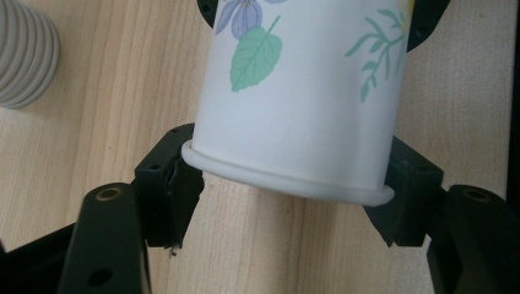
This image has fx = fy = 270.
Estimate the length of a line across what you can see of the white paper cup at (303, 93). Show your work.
Actual size ≈ 4.1 cm
Endpoints: (204, 84), (396, 103)
Size in pixels = √((396 - 204)² + (103 - 84)²) = 193 px
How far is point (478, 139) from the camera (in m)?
0.119
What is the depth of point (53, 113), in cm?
17.5
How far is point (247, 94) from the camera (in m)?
0.051
